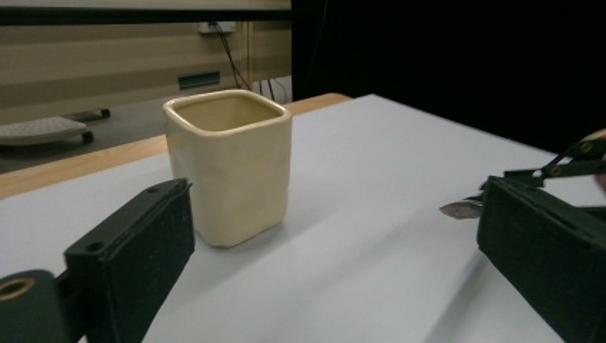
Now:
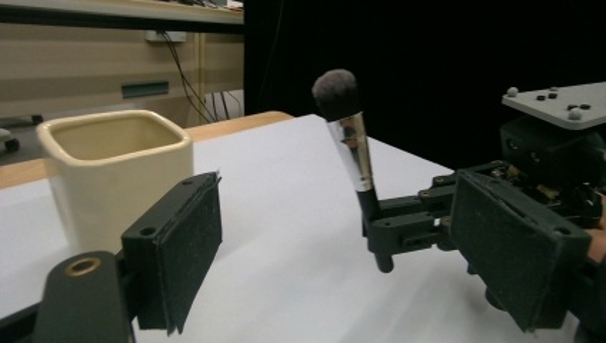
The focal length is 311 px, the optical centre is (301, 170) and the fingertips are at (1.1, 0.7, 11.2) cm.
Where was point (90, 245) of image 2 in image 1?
[210, 209]
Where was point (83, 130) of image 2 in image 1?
[194, 108]
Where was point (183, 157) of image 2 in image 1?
[286, 130]
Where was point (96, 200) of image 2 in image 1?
[219, 168]
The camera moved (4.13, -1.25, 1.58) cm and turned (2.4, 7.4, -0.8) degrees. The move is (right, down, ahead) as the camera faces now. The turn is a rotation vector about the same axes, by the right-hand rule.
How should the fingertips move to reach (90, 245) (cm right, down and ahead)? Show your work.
Match in image 1: (210, 209)
Lens distortion: small
Without the rotation = (210, 209) rotated by (-2.4, -7.4, 0.8) degrees = (163, 223)
Parallax in x = 163 − 90 = 73 px
Pixels from centre = 163 − 301 = -138 px
Depth = (focal length × move right − pixels from centre × move ahead) / parallax = (311 × 4.13 − (-138) × 1.58) / 73 = (1284.43 − (-218.04)) / 73 = 1502.47 / 73 = 20.6 cm
Right of the camera ≈ -14.2 cm
Down from the camera ≈ 5.0 cm
Offset = (right, down, depth) − fingertips = (-14.2, 5.0, 20.6) − (1.1, 0.7, 11.2) = (-15.3, 4.3, 9.4) cm
Between the fingers? no
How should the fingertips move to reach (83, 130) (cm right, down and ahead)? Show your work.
Match in image 1: (194, 108)
Lens distortion: small
Without the rotation = (194, 108) rotated by (-2.4, -7.4, 0.8) degrees = (149, 117)
Parallax in x = 149 − 83 = 66 px
Pixels from centre = 149 − 301 = -152 px
Depth = (focal length × move right − pixels from centre × move ahead) / parallax = (311 × 4.13 − (-152) × 1.58) / 66 = (1284.43 − (-240.16)) / 66 = 1524.59 / 66 = 23.1 cm
Right of the camera ≈ -16.5 cm
Down from the camera ≈ -3.0 cm
Offset = (right, down, depth) − fingertips = (-16.5, -3.0, 23.1) − (1.1, 0.7, 11.2) = (-17.6, -3.7, 11.9) cm
Between the fingers? no
